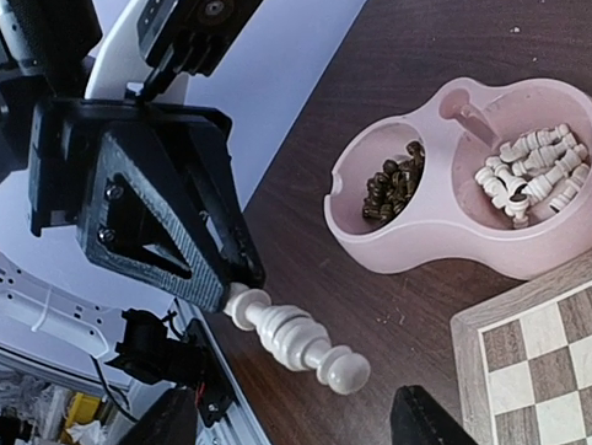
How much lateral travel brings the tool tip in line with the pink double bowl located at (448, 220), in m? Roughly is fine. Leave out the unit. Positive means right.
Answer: 0.12
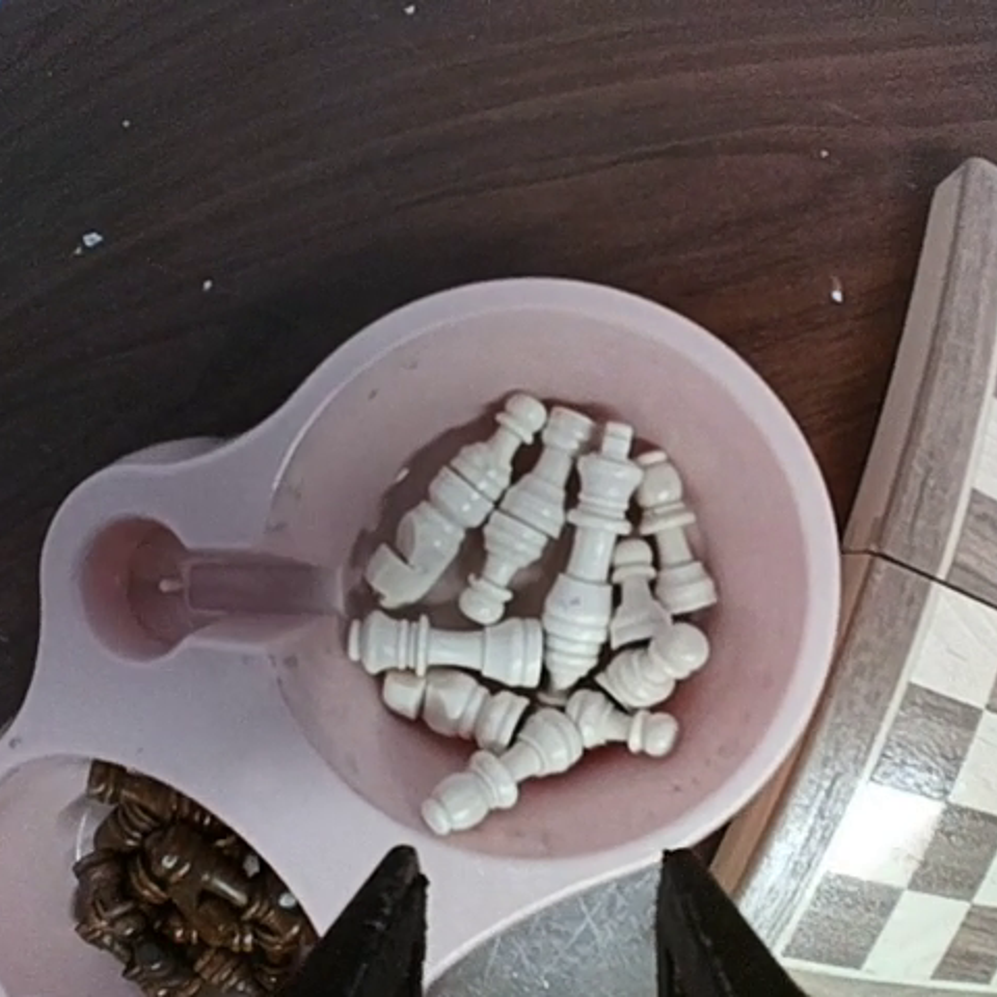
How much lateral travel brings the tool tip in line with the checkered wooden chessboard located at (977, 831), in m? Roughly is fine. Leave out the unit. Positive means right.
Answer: 0.13
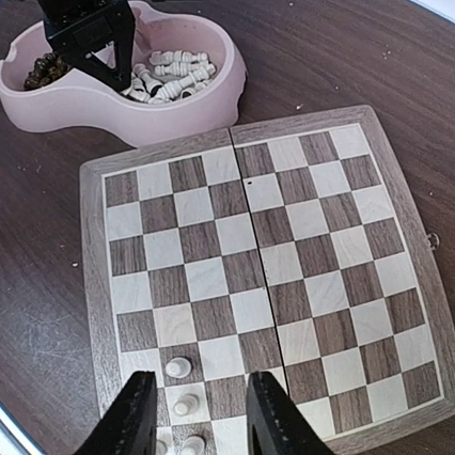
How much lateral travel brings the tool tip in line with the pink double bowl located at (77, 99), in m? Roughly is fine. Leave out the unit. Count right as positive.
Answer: -0.12
